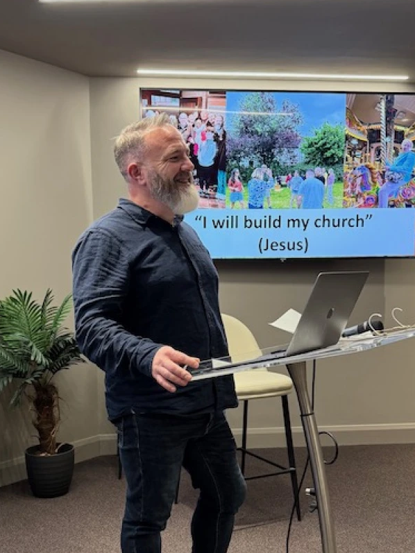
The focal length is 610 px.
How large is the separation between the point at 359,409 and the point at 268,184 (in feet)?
5.76

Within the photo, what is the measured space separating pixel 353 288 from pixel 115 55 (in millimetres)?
2868

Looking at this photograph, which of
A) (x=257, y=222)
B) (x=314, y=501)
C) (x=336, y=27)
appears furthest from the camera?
(x=257, y=222)

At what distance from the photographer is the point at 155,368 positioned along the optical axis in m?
1.27

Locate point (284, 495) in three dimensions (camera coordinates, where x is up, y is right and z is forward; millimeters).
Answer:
(-1203, 426, 3255)

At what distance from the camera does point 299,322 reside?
49.1 inches

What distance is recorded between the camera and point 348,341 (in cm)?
137

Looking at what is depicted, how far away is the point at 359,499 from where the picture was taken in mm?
3190

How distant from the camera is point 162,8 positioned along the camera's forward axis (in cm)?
311

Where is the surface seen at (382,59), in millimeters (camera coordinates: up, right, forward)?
(1321, 1071, 3957)

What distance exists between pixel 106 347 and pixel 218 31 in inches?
98.0

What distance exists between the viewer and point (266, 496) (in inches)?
128

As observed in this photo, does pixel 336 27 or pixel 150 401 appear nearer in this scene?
pixel 150 401

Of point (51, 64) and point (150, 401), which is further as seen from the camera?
point (51, 64)

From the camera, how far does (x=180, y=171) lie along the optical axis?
5.68 ft

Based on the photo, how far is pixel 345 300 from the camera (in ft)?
4.39

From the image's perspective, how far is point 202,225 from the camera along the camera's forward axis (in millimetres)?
4039

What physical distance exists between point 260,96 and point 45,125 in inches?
54.6

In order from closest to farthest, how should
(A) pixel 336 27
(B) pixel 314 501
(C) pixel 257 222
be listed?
(B) pixel 314 501, (A) pixel 336 27, (C) pixel 257 222

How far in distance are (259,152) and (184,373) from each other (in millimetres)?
3060

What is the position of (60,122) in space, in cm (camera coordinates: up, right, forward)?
(98, -94, 399)

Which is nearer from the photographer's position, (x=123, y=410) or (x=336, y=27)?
(x=123, y=410)

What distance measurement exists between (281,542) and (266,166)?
2388 mm
